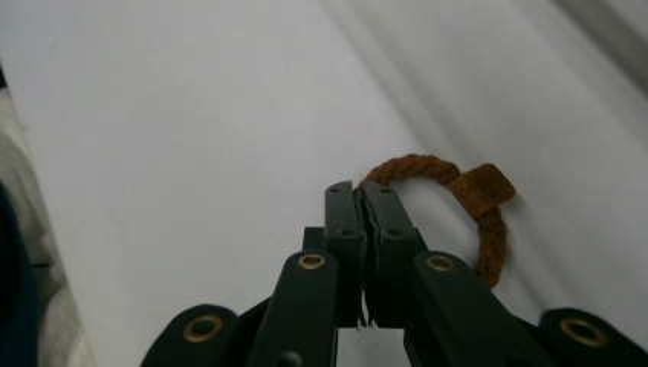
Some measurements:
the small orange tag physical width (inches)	0.7
